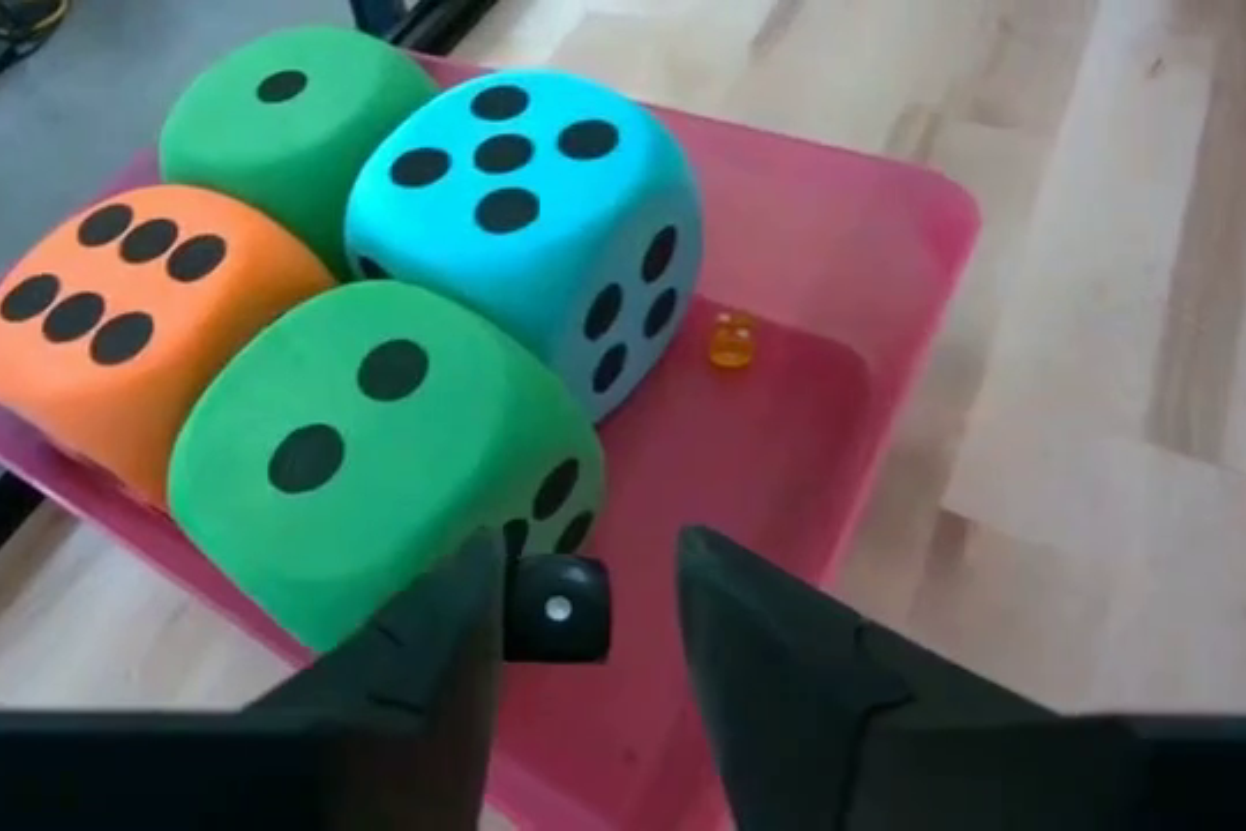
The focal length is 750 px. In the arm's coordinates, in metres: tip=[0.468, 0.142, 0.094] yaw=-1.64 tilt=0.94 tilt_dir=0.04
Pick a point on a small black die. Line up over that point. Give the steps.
Small black die: at (559, 612)
Going straight down, the gripper lands at: (631, 717)
Gap right in the image ≈ -0.004 m
Gap up in the image ≈ -0.012 m, after correcting for the viewing angle (in raw pixels, the point is above the landing spot)
Image right, in the arm's axes = (cos(yaw), sin(yaw)) = (cos(-1.64), sin(-1.64)) = (-0.069, -0.998)
Image up, in the arm's axes = (-sin(yaw), cos(yaw)) = (0.998, -0.069)
Move = gap right × image right + gap up × image up = -0.004 × (-0.069, -0.998) + (-0.012) × (0.998, -0.069) = (-0.012, 0.005) m
Goal = tip + move = (0.468, 0.142) + (-0.012, 0.005) = (0.456, 0.147) m
Length of the move = √((-0.012)² + 0.005²) = 0.013 m
Lined up before moving (within 0.02 m)? 0.013 < 0.02, so yes
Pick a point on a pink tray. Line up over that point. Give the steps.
Pink tray: at (891, 255)
Going straight down, the gripper lands at: (631, 717)
Gap right in the image ≈ 0.085 m
Gap up in the image ≈ 0.112 m
Image right, in the arm's axes = (cos(yaw), sin(yaw)) = (cos(-1.64), sin(-1.64)) = (-0.069, -0.998)
Image up, in the arm's axes = (-sin(yaw), cos(yaw)) = (0.998, -0.069)
Move = gap right × image right + gap up × image up = 0.085 × (-0.069, -0.998) + 0.112 × (0.998, -0.069) = (0.106, -0.093) m
Goal = tip + move = (0.468, 0.142) + (0.106, -0.093) = (0.574, 0.049) m
Length of the move = √(0.106² + (-0.093)²) = 0.141 m
Lined up before moving (within 0.02 m)? 0.141 ≥ 0.02, so no
